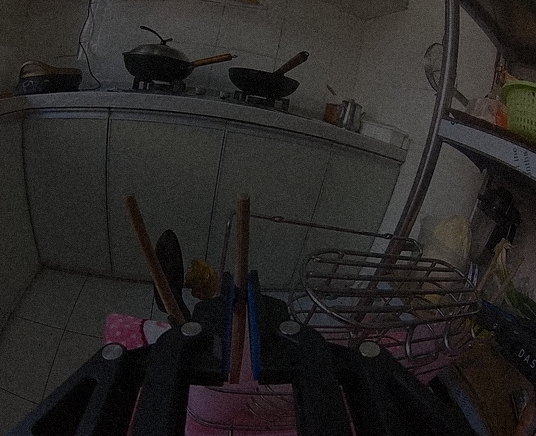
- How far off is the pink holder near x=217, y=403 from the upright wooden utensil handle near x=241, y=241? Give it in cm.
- 14 centimeters
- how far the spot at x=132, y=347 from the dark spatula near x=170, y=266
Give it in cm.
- 24 centimeters
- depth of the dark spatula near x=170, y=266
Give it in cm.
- 13 centimeters
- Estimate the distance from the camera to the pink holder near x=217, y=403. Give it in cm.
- 16 centimeters
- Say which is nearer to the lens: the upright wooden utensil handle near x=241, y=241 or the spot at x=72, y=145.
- the upright wooden utensil handle near x=241, y=241
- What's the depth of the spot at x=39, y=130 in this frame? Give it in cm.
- 59 centimeters
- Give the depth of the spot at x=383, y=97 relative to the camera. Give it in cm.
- 113 centimeters
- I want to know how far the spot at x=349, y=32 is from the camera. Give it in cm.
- 120 centimeters
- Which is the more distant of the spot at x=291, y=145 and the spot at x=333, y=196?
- the spot at x=333, y=196
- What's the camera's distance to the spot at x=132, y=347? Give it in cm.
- 27 centimeters
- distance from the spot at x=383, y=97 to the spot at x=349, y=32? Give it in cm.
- 50 centimeters
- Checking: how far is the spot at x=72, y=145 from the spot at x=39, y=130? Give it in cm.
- 16 centimeters
